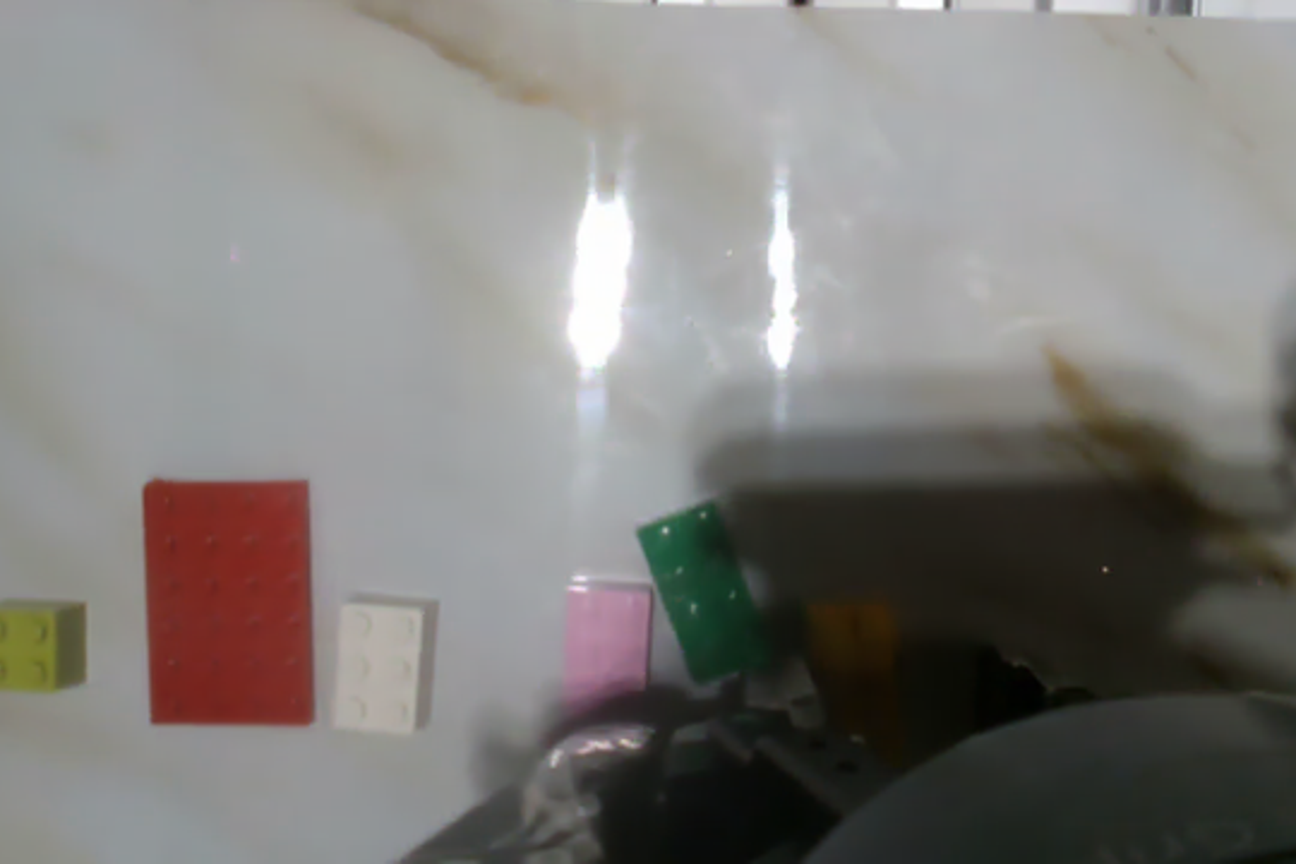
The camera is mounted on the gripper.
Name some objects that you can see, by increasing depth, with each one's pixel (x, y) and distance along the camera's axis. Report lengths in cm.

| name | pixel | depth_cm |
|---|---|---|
| white toy brick | [385, 649] | 20.7 |
| pink toy brick | [608, 627] | 20.8 |
| orange toy brick | [853, 646] | 21.1 |
| red toy brick | [229, 598] | 21.4 |

